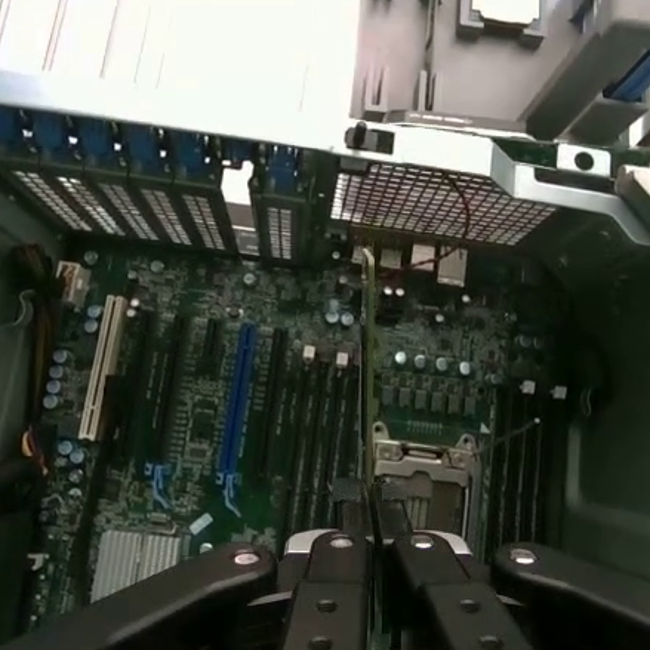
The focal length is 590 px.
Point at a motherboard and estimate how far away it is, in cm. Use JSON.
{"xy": [215, 387], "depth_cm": 36.0}
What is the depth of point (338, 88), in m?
0.421
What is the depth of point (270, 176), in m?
0.269
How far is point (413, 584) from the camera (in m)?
0.095
